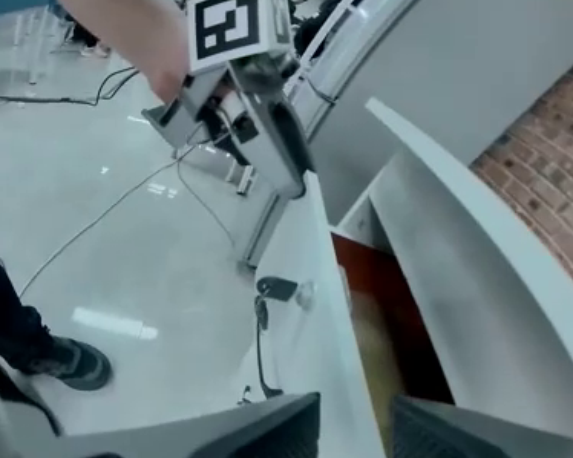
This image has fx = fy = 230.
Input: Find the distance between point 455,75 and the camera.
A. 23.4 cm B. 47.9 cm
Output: B
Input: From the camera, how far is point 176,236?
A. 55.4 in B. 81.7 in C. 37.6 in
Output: C
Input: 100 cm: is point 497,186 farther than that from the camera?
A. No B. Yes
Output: A
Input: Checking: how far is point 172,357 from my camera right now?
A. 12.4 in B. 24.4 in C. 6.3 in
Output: B
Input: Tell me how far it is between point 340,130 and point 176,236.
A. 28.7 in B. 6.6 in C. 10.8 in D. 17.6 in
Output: A
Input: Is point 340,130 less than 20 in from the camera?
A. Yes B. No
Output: B
